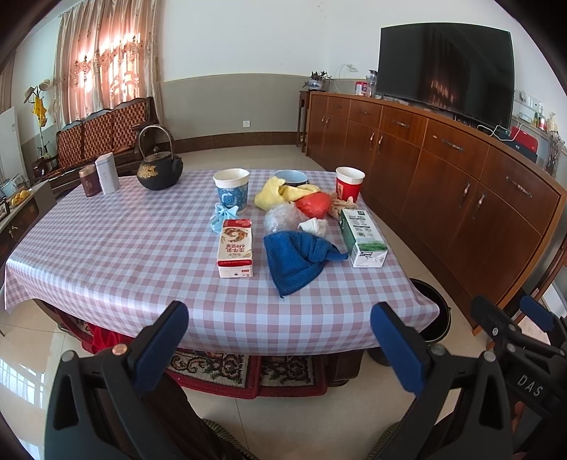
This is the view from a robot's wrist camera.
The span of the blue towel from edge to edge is 10.1 cm.
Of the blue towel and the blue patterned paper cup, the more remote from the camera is the blue patterned paper cup.
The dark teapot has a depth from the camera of 51.7 cm.
